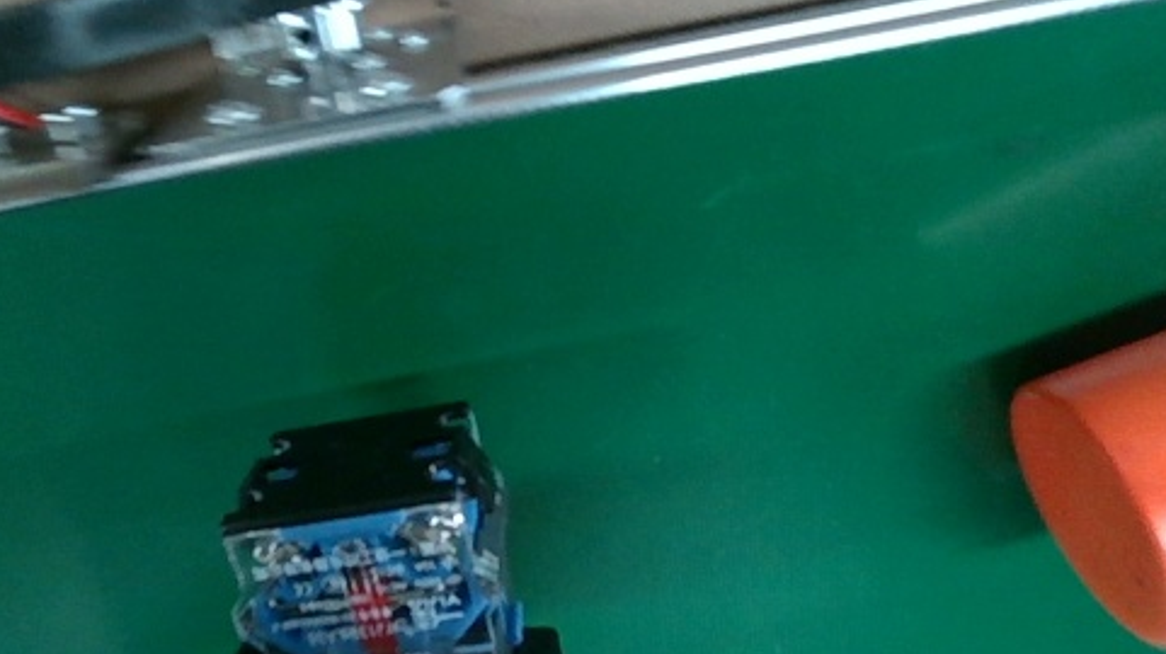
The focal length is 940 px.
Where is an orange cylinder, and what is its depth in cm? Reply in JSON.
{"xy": [1118, 434], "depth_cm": 14.4}
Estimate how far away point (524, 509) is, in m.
0.17
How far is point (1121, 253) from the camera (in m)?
0.15
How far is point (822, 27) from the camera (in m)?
0.14
